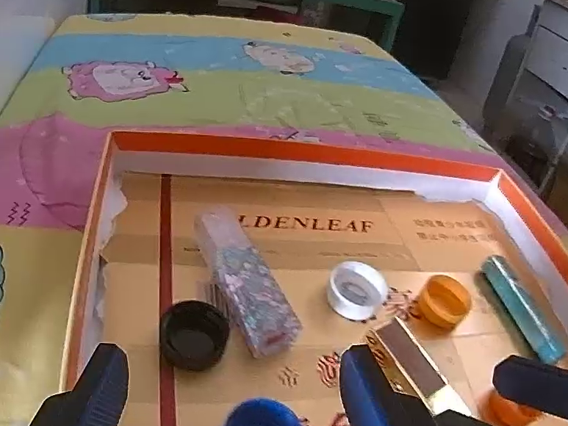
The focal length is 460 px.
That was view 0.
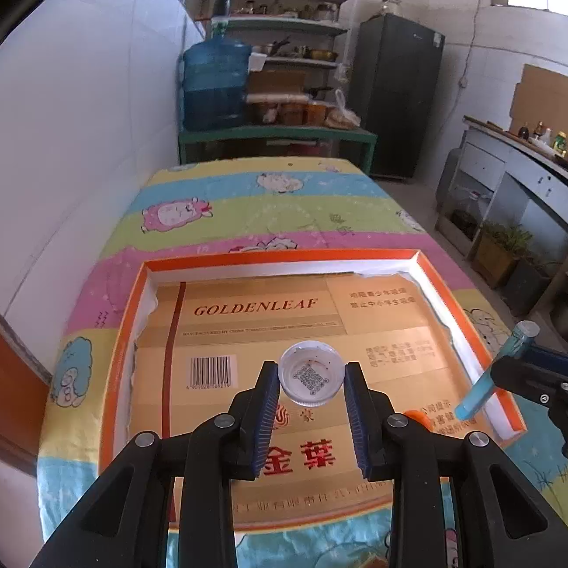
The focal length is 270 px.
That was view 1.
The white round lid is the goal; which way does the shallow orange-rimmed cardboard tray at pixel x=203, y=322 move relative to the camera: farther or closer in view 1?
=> closer
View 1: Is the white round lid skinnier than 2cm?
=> no
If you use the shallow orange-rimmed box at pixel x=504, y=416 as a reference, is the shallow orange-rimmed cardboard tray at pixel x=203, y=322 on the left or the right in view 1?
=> left
